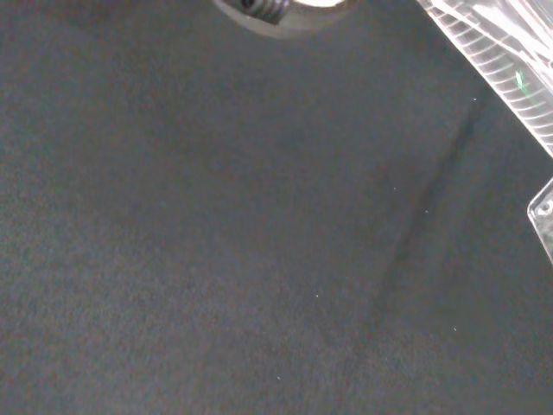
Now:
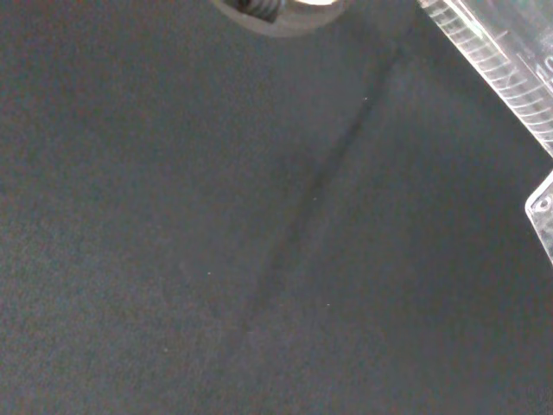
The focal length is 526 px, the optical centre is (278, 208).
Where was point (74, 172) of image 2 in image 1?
[182, 200]
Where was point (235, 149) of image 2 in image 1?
[335, 165]
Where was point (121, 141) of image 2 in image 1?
[222, 167]
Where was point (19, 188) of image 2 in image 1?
[134, 219]
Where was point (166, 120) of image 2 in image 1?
[264, 143]
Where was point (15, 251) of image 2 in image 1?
[132, 278]
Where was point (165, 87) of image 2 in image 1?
[261, 111]
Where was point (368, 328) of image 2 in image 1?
[507, 357]
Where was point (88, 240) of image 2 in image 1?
[197, 265]
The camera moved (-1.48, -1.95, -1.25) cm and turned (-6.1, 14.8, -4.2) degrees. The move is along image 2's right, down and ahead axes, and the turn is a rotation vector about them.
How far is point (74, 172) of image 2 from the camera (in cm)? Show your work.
Same point in image 1: (182, 200)
Lens distortion: small
With the camera's turn undone = (182, 200) rotated by (6.1, -14.8, 4.2) degrees = (33, 127)
Disparity in y = 127 − 172 = -45 px
Pixels from centre = 127 − 208 = -81 px
Depth = (focal length × move down − pixels from centre × move ahead) / disparity = (526 × (-1.95) − (-81) × (-1.25)) / (-45) = (-1025.7 − 101.25) / (-45) = -1126.95 / (-45) = 25.0 cm
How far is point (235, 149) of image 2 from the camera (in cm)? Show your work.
Same point in image 1: (335, 165)
Lens distortion: small
With the camera's turn undone = (335, 165) rotated by (6.1, -14.8, 4.2) degrees = (203, 107)
Disparity in y = 107 − 149 = -42 px
Pixels from centre = 107 − 208 = -101 px
Depth = (focal length × move down − pixels from centre × move ahead) / disparity = (526 × (-1.95) − (-101) × (-1.25)) / (-42) = (-1025.7 − 126.25) / (-42) = -1151.95 / (-42) = 27.4 cm
